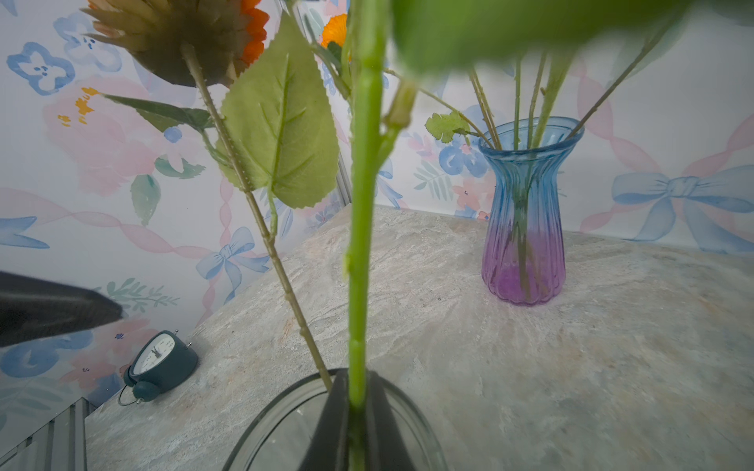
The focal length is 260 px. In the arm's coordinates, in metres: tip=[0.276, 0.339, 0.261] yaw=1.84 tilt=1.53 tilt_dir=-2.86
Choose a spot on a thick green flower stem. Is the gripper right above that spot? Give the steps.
Thick green flower stem: pixel (187, 50)
Spot straight below the gripper: (353, 385)
Error right in the picture ≈ -0.062 m
Error up in the picture ≈ 0.123 m
Picture right, in the arm's axes = (cos(yaw), sin(yaw)) = (cos(1.84), sin(1.84)) = (-0.266, 0.964)
Picture up, in the arm's axes = (-sin(yaw), cos(yaw)) = (-0.964, -0.266)
Move = error right × picture right + error up × picture up = -0.062 × (-0.266, 0.964) + 0.123 × (-0.964, -0.266) = (-0.102, -0.092) m
Target = tip + move = (0.276, 0.339) + (-0.102, -0.092) = (0.174, 0.247) m
Distance to move = √((-0.102)² + (-0.092)²) = 0.137 m
Lined up (within 0.02 m)? 0.137 ≥ 0.02, so no
